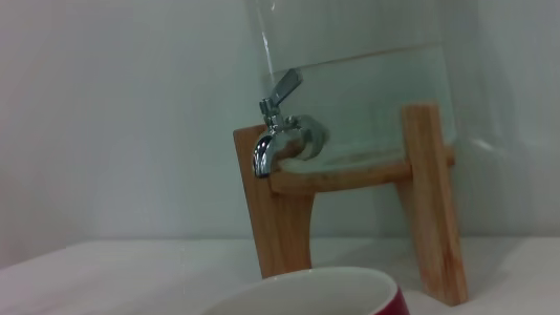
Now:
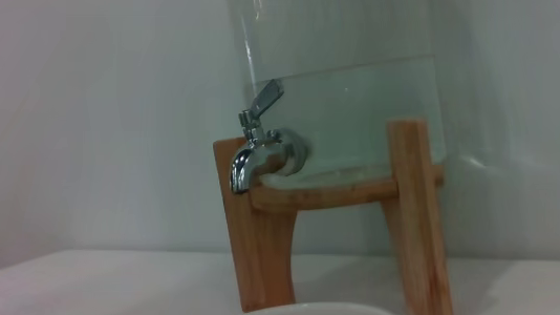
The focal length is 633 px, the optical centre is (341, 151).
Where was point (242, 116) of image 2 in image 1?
[263, 104]
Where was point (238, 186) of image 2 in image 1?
[261, 170]
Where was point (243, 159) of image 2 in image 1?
[265, 145]
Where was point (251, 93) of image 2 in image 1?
[269, 83]
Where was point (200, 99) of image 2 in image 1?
[215, 90]
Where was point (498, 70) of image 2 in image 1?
[505, 55]
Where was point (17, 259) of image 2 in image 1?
[39, 251]
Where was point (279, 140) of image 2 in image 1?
[297, 126]
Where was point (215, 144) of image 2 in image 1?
[235, 132]
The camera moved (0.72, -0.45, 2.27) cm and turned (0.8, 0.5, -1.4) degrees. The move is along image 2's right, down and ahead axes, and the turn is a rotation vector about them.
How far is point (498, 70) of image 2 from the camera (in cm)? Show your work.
In image 1: (505, 55)
Lens distortion: small
Corrected for the turn = (505, 55) rotated by (-0.8, -0.5, 1.4) degrees = (501, 68)
Parallax in x = 501 - 498 = 3 px, too small to triangulate
Depth ~ 53.4 cm
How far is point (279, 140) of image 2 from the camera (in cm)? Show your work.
In image 1: (297, 126)
Lens distortion: small
Corrected for the turn = (297, 126) rotated by (-0.8, -0.5, 1.4) degrees = (292, 134)
Parallax in x = 292 - 279 = 13 px
Pixels from centre = 292 - 341 = -49 px
Depth = (focal length * move right - pixels from centre * move ahead) / parallax = (633 * 0.72 - (-49) * 2.27) / 13 = (455.76 - (-111.23)) / 13 = 566.99 / 13 = 43.6 cm
